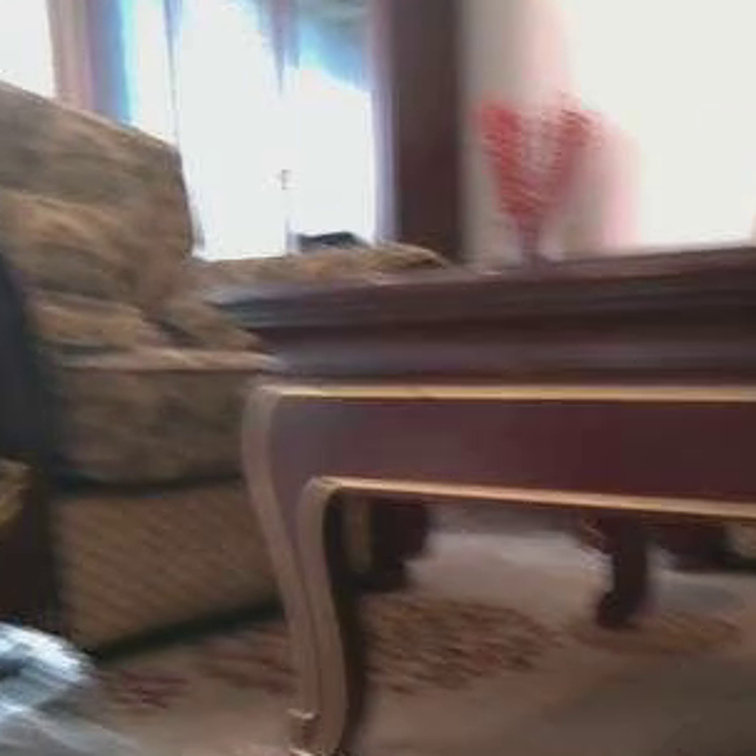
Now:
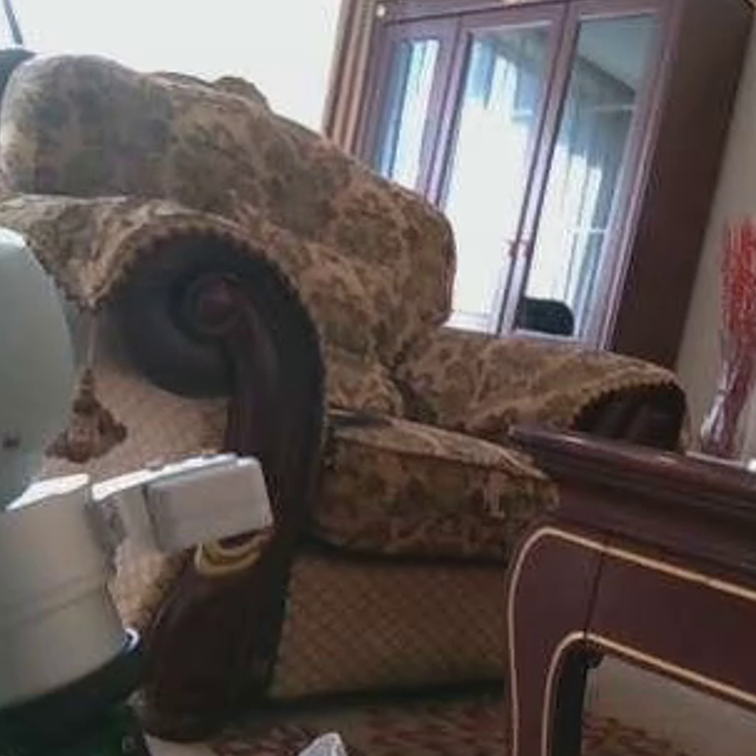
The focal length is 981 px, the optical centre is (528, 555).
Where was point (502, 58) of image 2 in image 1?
out of view
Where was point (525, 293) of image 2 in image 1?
[304, 226]
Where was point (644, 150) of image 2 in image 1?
[384, 48]
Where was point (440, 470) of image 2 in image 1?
[194, 383]
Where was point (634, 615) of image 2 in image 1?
[371, 448]
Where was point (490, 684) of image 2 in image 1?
hidden
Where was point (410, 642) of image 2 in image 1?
[217, 567]
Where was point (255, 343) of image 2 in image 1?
out of view
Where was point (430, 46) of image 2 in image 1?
out of view
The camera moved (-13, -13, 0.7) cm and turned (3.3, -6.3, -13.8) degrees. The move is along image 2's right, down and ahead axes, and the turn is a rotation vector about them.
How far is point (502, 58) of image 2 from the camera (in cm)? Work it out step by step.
Match in image 1: out of view, so can't triangulate
Depth ~ 349.9 cm
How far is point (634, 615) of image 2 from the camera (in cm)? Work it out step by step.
Match in image 1: (371, 448)
Lens distortion: small
Corrected for the turn = (371, 448) rotated by (-3.3, 6.3, 13.8) degrees = (502, 484)
Disparity in x = 502 - 634 = -132 px
Pixels from centre = 502 - 528 = -26 px
Depth = (focal length * move right - pixels from centre * move ahead) / disparity = (981 * (-13) - (-26) * 0.7) / (-132) = (-12753 - (-18.2)) / (-132) = -12734.8 / (-132) = 96.5 cm
